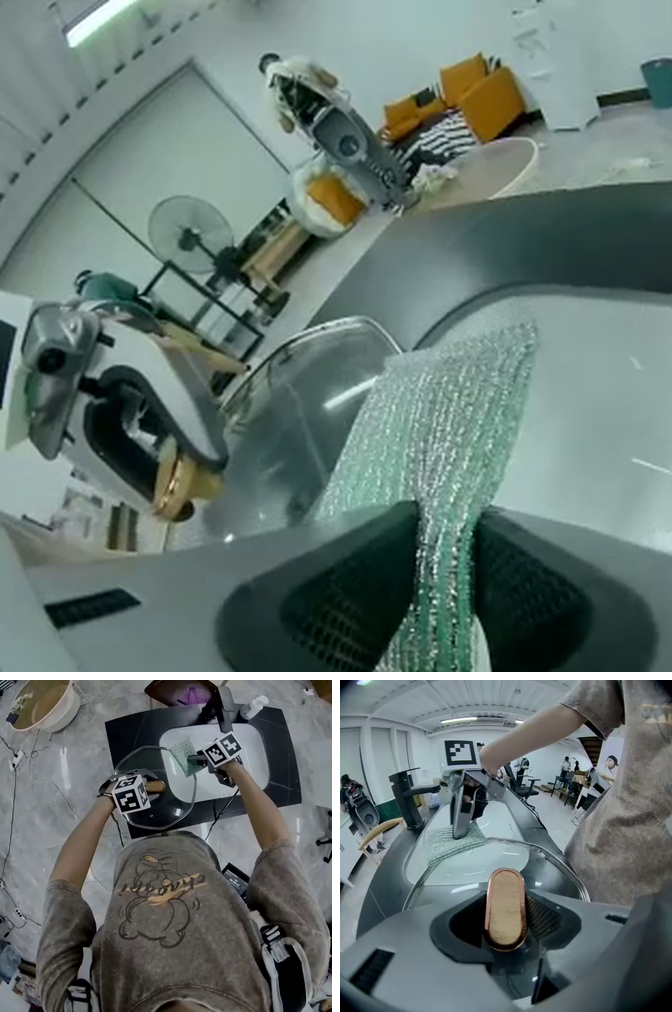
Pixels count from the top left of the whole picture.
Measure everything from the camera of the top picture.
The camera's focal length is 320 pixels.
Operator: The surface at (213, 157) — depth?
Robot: 3.59 m
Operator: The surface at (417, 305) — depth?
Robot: 0.24 m
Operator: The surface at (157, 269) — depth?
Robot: 3.56 m
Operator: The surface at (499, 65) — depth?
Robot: 1.91 m
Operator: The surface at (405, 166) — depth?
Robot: 2.74 m
